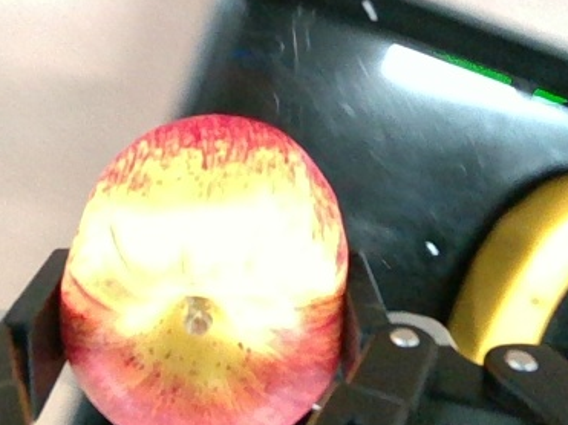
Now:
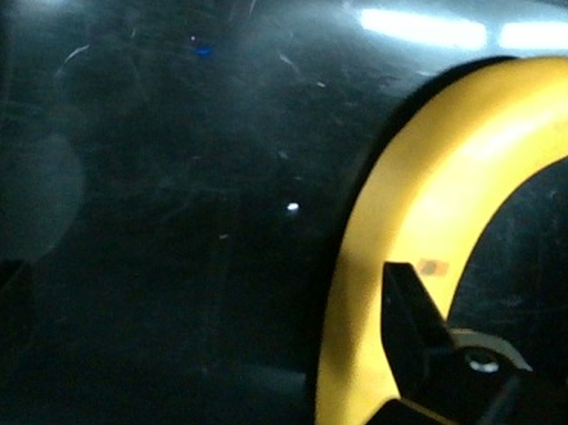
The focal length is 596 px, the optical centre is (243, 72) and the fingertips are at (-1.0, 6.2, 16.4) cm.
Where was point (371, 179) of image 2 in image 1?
[494, 237]
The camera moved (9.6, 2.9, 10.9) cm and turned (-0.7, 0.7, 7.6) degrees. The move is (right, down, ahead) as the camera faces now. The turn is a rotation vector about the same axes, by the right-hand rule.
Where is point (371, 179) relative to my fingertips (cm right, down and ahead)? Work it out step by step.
Same point in image 1: (494, 237)
Lens distortion: small
Without the rotation = (494, 237) rotated by (0.7, -0.7, -7.6) degrees = (504, 195)
Parallax in x = 504 - 371 = 133 px
Pixels from centre = 504 - 243 = 261 px
Depth = (focal length * move right - pixels from centre * move ahead) / parallax = (596 * 9.6 - 261 * 10.9) / 133 = (5721.6 - 2844.9) / 133 = 2876.7 / 133 = 21.6 cm
Right of the camera = (x - centre x) * depth / focal length = (371 - 243) * 21.6 / 596 = 4.6 cm
Down from the camera = (y - centre y) * depth / focal length = (179 - 72) * 21.6 / 596 = 3.9 cm
From the fingertips = (right, down, depth) - fingertips = (4.6, 3.9, 21.6) - (-1.0, 6.2, 16.4) = (5.6, -2.3, 5.2) cm
Between the fingers? no
